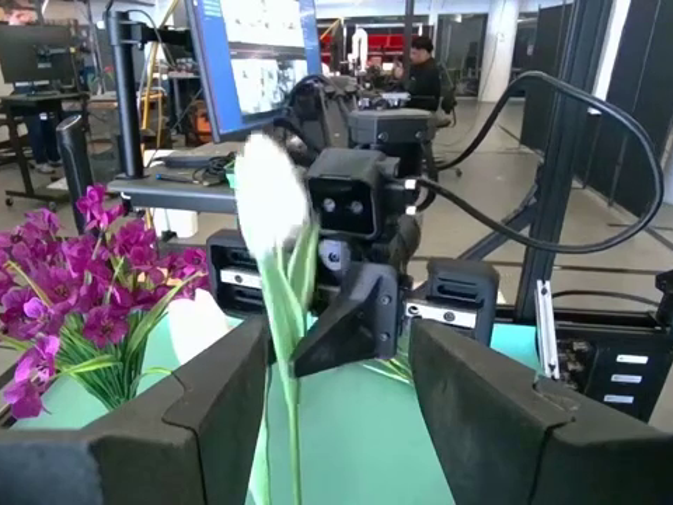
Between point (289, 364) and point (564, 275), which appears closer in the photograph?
point (289, 364)

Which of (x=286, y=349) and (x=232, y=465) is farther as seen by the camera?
(x=286, y=349)

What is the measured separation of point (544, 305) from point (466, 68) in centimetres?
532.9

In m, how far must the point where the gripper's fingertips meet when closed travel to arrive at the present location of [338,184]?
0.166

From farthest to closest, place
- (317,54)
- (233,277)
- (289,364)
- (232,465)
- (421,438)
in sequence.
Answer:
1. (317,54)
2. (421,438)
3. (233,277)
4. (289,364)
5. (232,465)

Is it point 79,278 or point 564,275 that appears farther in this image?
point 564,275

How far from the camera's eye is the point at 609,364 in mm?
809

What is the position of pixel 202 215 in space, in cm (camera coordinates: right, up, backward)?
(-104.2, 28.8, -345.4)

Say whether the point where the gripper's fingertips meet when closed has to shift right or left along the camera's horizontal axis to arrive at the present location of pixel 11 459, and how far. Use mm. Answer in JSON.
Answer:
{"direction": "left", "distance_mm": 26}

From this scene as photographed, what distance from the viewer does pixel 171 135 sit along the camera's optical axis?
4.547 m

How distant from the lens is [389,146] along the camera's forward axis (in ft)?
1.081

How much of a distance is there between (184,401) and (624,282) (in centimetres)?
338.0

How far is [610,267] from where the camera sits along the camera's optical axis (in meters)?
3.102

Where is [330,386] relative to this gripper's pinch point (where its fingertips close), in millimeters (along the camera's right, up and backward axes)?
(-11, -174, -548)

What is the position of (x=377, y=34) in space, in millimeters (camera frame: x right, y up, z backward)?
(394, 2130, -4481)

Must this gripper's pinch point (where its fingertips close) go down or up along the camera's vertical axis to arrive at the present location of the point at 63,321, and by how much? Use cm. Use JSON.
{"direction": "down", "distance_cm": 2.9}

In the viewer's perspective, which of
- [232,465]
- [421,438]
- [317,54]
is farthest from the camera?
[317,54]

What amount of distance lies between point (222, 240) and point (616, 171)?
14.556 feet

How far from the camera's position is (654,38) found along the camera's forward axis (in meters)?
3.547

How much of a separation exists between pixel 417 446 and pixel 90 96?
15.281ft

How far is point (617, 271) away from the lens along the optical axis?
3.062 m

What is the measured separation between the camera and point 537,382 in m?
0.074

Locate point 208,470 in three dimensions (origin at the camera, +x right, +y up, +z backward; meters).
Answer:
(-0.018, -0.030, -0.061)

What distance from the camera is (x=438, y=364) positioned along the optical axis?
0.299 ft

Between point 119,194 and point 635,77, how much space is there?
13.329ft

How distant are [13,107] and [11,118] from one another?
0.171 m

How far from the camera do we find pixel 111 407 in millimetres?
393
